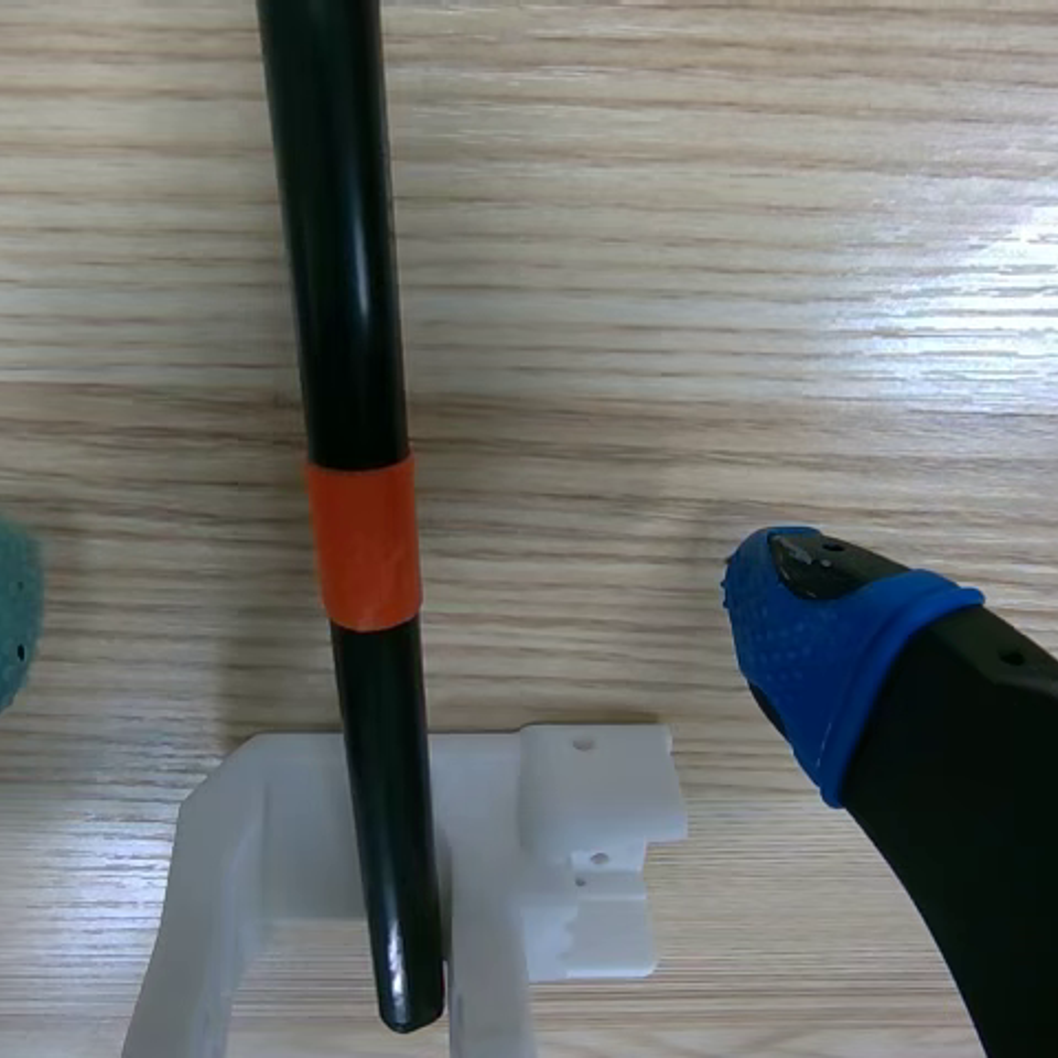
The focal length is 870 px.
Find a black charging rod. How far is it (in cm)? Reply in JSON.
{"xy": [342, 289], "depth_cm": 9.1}
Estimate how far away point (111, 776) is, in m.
0.17
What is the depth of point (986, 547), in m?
0.14
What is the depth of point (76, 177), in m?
0.11
